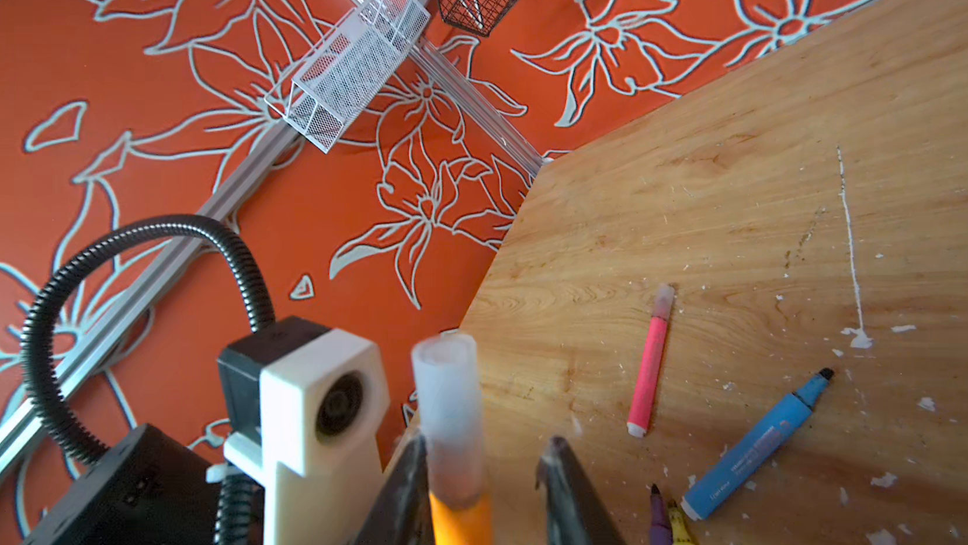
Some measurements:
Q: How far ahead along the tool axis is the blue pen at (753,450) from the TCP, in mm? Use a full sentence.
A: In the gripper's forward direction, the gap from the tips to the blue pen at (753,450) measures 99 mm.
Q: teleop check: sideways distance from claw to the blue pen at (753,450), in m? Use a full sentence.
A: Compared with the fingertips, the blue pen at (753,450) sits off to the side by 0.17 m right.
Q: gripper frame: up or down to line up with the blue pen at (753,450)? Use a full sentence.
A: In the tool frame, pointing straight at the blue pen at (753,450) requires the gripper to move down.
